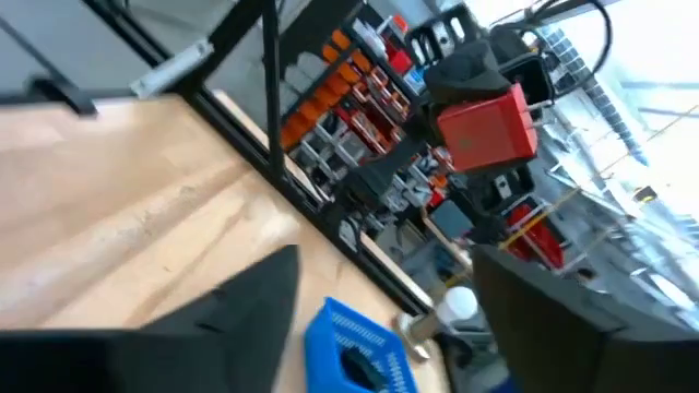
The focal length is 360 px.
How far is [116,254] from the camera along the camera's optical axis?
0.317 metres

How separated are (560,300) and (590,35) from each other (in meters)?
4.057

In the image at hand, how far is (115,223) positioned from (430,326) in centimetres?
51.9

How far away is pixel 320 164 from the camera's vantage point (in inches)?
90.17

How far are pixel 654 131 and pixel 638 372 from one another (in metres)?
4.634

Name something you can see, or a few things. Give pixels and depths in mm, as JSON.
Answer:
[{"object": "red block", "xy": [487, 132], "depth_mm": 251}, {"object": "basket", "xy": [321, 356], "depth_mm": 386}]

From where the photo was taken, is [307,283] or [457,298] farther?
[457,298]

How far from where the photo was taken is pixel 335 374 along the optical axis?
0.353 meters

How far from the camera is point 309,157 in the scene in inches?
91.38

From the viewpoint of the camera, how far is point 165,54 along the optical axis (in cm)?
64.0

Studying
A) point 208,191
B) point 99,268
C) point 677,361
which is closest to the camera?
point 677,361

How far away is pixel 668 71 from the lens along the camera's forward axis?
10.222ft

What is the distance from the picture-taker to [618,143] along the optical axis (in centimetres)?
377.7

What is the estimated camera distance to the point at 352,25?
7.886 ft

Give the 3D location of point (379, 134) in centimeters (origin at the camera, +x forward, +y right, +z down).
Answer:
(224.7, 18.0, -40.4)

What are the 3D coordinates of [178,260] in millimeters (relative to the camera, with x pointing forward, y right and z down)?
(368, -180, 65)

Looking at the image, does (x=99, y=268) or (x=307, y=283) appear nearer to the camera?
(x=99, y=268)

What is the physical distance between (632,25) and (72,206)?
410.6 cm
